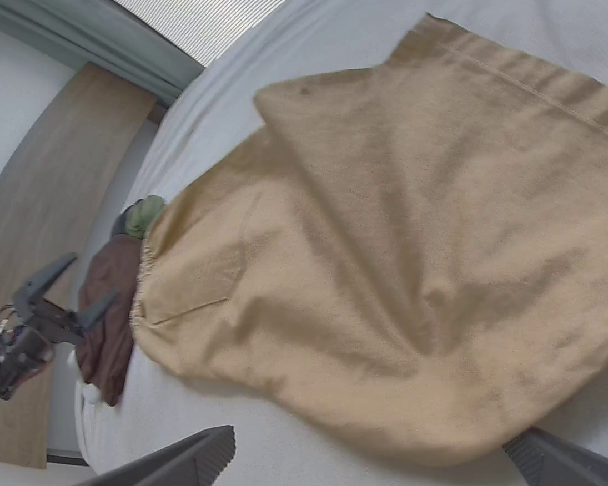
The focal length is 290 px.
(1) Who's closer to the camera, the spot at [387, 95] or the spot at [496, 383]?
Solution: spot at [496, 383]
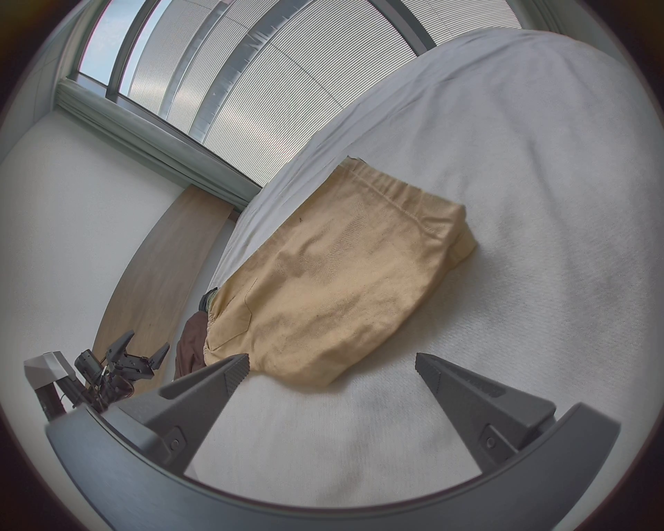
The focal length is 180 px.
(2) Who's closer to the camera, the spot at [296, 144] or the spot at [399, 160]?
Solution: spot at [399, 160]
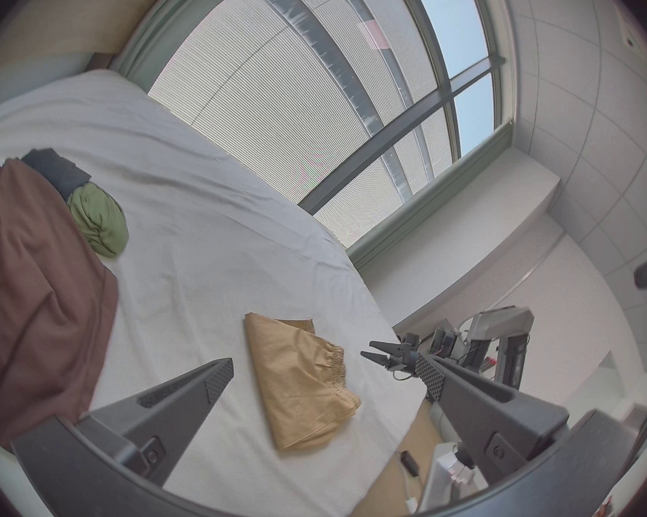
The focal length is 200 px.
(3) Who's closer to the camera, the spot at [371, 211] or the spot at [396, 117]?
Solution: spot at [396, 117]
